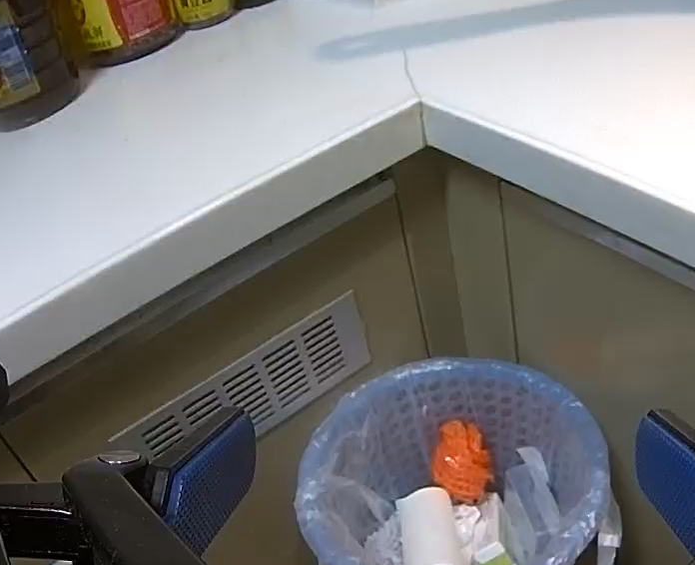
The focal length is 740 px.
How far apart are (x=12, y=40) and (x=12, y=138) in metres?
0.097

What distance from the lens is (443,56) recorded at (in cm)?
59.9

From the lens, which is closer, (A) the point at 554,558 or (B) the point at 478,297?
(A) the point at 554,558

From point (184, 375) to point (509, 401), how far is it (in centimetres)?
28.6

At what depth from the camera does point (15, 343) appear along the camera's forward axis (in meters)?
0.431

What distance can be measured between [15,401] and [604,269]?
409 millimetres

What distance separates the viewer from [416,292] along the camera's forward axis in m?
0.650

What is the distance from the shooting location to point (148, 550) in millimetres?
75

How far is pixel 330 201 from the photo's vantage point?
21.85 inches

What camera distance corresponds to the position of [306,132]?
533 mm

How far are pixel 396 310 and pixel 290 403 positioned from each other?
12.2cm

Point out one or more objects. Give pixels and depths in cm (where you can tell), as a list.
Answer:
- white paper roll [428, 535]: 61.0 cm
- blue mesh bin [348, 430]
- white L-shaped counter [548, 91]: 51.3 cm
- orange net [460, 457]

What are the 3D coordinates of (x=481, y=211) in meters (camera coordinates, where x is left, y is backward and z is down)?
(-0.106, -0.585, -0.056)

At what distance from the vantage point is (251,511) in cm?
64.1

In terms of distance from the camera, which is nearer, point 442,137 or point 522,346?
point 442,137

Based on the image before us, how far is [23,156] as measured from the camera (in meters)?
0.636

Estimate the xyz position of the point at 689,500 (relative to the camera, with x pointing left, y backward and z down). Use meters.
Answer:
(-0.050, -0.101, 0.034)
